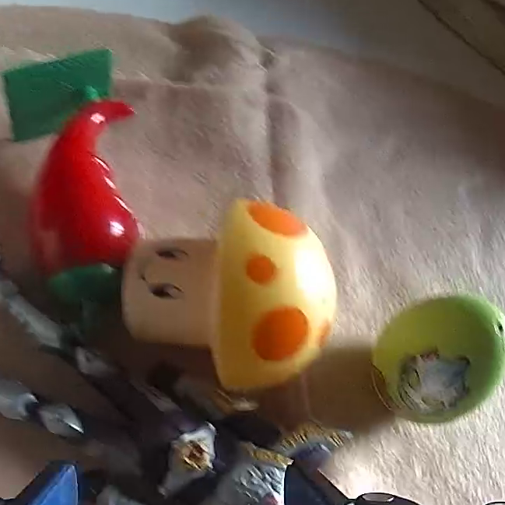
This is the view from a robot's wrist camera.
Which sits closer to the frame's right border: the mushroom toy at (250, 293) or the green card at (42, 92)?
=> The mushroom toy
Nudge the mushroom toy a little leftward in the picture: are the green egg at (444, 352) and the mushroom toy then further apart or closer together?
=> Further apart
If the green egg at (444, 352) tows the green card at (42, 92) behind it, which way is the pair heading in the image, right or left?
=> Right
